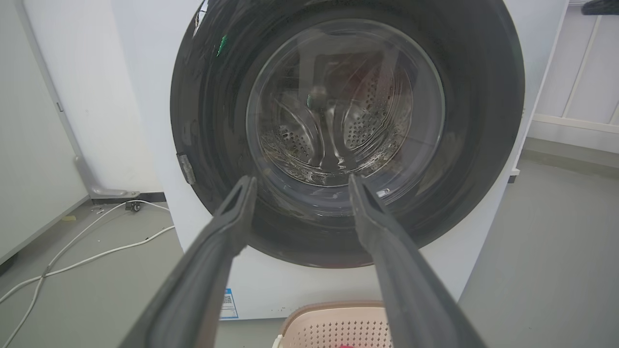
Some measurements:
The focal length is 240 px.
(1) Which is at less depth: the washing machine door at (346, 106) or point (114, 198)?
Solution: the washing machine door at (346, 106)
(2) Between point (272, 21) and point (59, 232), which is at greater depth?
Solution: point (59, 232)
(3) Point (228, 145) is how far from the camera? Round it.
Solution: about 36 cm
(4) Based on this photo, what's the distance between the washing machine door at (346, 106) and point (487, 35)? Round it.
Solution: about 21 cm
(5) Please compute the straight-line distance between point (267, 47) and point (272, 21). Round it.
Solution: about 3 cm
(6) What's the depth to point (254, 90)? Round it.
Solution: about 35 cm
